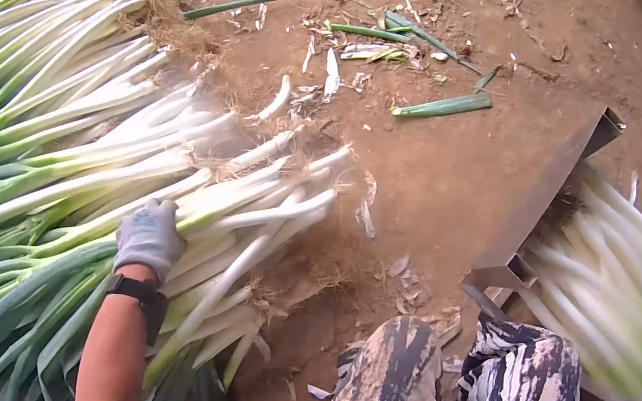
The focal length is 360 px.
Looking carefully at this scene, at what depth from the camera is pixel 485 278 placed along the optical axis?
1.558 ft

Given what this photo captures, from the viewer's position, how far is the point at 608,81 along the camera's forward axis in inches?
27.73

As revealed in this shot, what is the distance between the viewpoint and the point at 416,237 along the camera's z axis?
2.334ft

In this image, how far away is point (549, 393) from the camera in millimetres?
259

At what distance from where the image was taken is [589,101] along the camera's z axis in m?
0.69
